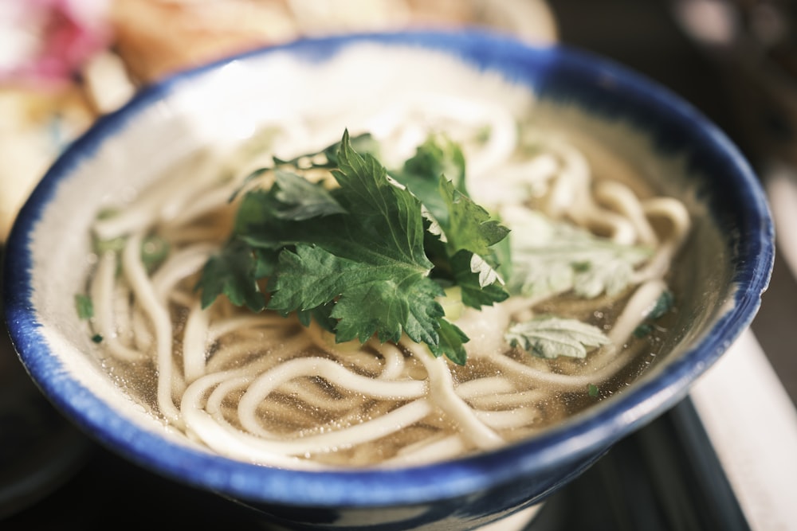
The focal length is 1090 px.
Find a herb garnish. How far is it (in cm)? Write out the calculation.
Location: (364, 248)
Edge pixels: (211, 258), (498, 241)
Size in pixels = √((498 − 211)² + (258 − 241)²) = 288 px
Real size ≈ 5.8 cm
Depth = focal length × real size / size in pixels = 1090 × 5.8 / 288 = 22.0 cm
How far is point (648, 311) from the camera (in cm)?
23.8
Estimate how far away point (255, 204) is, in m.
0.241
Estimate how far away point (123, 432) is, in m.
0.184
